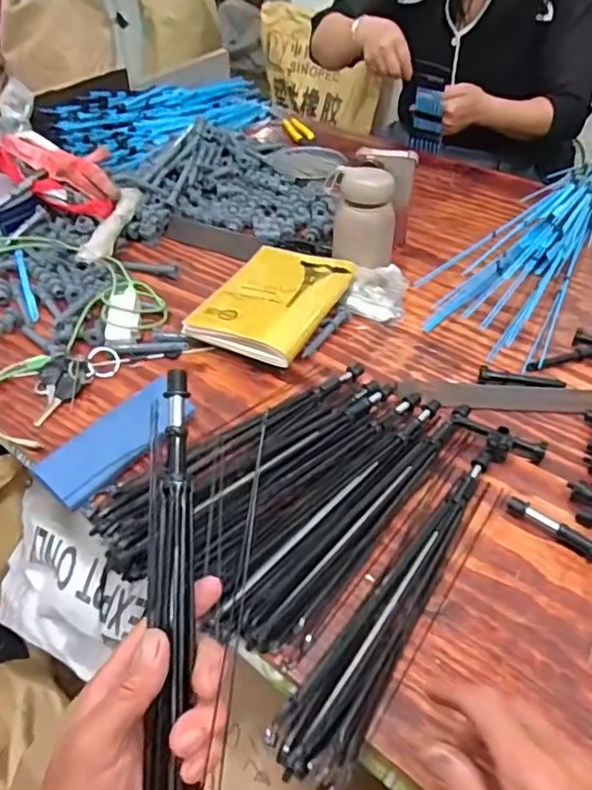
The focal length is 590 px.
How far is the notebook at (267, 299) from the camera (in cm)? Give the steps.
Opposite edges: (181, 331), (354, 267)
Actual size ≈ 23.0 cm
Size in pixels = √((354 - 181)² + (331 - 267)²) = 184 px
Depth = focal length × actual size / size in pixels = 590 × 23.0 / 184 = 73.8 cm
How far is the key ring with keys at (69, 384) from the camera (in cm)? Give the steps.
Opposite edges: (34, 422), (121, 362)
Actual size ≈ 12.1 cm
Size in pixels = √((121 - 34)² + (422 - 362)²) = 106 px
Depth = focal length × actual size / size in pixels = 590 × 12.1 / 106 = 67.3 cm
